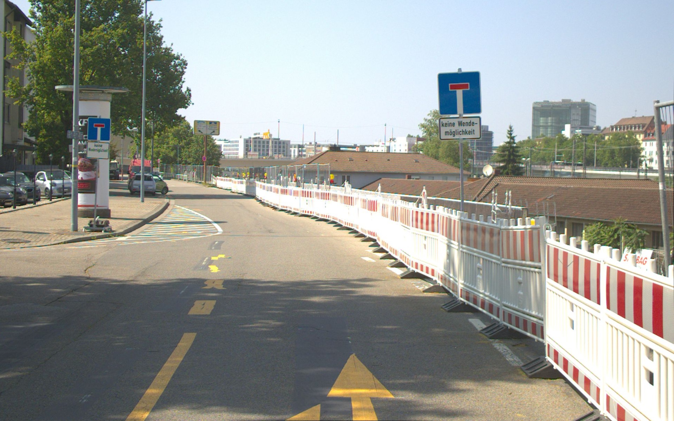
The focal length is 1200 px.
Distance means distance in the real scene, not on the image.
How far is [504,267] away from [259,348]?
2663mm

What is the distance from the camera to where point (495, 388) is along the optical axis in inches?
349

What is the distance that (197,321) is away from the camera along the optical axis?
1264cm

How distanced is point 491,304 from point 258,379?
3.78 meters

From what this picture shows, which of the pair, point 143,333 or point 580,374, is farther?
point 143,333

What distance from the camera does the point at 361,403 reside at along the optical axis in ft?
27.3

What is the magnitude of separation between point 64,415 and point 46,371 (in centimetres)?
189

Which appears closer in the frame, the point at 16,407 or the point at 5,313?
the point at 16,407

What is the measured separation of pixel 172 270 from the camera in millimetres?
19444

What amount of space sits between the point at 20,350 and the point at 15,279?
6897 millimetres

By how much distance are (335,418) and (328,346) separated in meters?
3.16

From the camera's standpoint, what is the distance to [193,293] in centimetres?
1563

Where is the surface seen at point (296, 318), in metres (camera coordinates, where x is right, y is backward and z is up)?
(-0.42, -13.11, -1.21)

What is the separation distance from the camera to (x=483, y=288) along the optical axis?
41.8 feet

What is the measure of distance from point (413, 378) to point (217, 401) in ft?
5.60

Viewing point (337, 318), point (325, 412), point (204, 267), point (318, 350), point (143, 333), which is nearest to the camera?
point (325, 412)

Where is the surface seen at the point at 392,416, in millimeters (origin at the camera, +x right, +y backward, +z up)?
(380, -7899, -1375)

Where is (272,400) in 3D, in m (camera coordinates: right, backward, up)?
(-0.44, -8.41, -1.35)

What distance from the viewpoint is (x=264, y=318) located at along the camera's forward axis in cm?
1312

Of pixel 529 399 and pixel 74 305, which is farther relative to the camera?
pixel 74 305

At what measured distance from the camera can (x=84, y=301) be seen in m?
14.9

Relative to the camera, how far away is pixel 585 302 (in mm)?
7878

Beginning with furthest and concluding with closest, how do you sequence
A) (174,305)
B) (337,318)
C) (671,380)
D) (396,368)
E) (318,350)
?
1. (174,305)
2. (337,318)
3. (318,350)
4. (396,368)
5. (671,380)
